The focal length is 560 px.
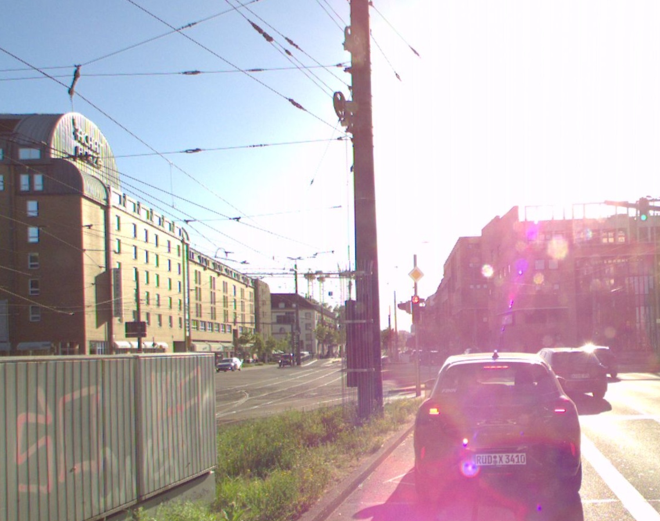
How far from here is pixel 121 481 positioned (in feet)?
14.3

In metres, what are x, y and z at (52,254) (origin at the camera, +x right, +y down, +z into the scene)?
(-27.44, 0.16, 71.20)

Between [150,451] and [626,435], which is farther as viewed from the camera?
[626,435]

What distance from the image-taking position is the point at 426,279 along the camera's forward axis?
18.1 metres

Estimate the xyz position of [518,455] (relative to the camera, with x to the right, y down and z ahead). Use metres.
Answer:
(1.77, 1.84, 4.99)

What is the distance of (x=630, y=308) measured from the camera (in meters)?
63.5

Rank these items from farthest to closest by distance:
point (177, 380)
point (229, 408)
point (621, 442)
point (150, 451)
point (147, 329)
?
1. point (147, 329)
2. point (229, 408)
3. point (621, 442)
4. point (177, 380)
5. point (150, 451)

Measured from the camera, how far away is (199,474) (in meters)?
5.34

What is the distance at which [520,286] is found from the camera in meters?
71.0

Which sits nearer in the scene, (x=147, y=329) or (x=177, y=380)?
(x=177, y=380)

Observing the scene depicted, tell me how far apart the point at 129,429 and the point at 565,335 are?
71.5 meters

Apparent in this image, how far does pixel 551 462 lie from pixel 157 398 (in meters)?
3.44

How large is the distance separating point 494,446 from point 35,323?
72.8m

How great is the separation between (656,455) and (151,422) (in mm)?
5879

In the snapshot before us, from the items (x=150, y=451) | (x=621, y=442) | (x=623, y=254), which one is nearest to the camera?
(x=150, y=451)

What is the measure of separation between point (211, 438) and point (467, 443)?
2.34 meters

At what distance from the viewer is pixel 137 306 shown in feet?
238

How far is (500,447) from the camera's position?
486 centimetres

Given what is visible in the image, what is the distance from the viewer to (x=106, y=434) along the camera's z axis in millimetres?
4296

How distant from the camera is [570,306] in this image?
68.3 meters

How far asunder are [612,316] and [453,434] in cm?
6909

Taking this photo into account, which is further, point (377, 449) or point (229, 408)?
point (229, 408)

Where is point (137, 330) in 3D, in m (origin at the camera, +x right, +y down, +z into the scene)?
(-20.30, 8.37, 71.89)
